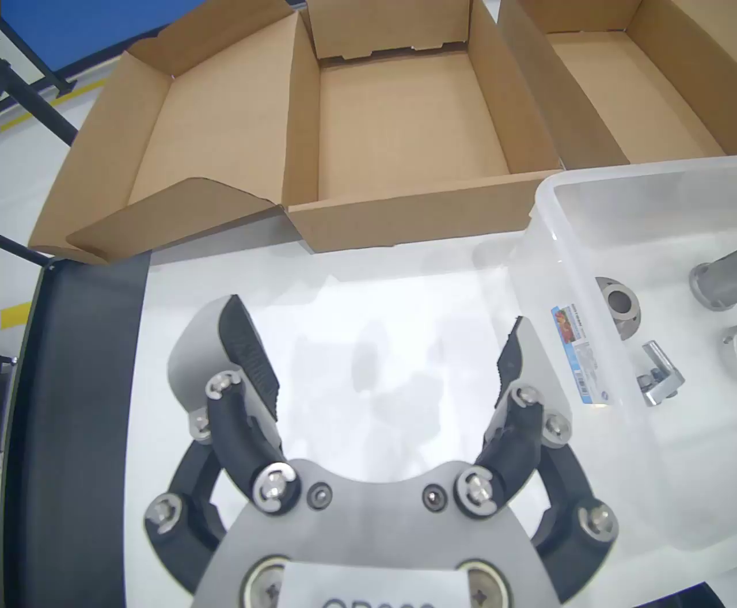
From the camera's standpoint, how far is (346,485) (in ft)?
0.201

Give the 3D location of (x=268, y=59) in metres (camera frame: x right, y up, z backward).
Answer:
(-0.104, 0.266, -0.283)

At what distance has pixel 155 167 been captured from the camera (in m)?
0.291

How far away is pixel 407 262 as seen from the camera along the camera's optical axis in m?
0.255

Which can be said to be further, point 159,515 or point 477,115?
point 477,115

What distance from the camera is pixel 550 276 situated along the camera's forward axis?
0.174m

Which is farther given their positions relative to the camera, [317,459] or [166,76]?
[166,76]

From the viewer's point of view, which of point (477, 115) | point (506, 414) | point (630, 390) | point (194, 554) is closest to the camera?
point (194, 554)

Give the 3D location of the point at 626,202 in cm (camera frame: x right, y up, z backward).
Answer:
(18.6, 7.3, -18.4)

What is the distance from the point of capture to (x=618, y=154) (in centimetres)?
20.3

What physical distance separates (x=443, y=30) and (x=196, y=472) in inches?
19.83

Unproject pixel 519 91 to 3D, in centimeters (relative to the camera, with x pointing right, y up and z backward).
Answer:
(14.9, 20.6, -25.3)

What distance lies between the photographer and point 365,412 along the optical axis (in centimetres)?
22.0

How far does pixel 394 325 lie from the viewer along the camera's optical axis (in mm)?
239

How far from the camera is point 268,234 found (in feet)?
0.928

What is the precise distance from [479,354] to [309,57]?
389 millimetres

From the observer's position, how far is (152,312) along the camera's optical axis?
0.269 meters

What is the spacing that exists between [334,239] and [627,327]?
0.828 ft

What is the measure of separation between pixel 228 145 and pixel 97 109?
17.9 cm

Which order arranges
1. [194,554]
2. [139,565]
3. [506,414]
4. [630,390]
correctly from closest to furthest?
[194,554] < [506,414] < [630,390] < [139,565]

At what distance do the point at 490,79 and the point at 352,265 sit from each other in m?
0.269

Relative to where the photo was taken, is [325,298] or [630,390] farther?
[325,298]

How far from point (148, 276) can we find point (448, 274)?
1.007 feet
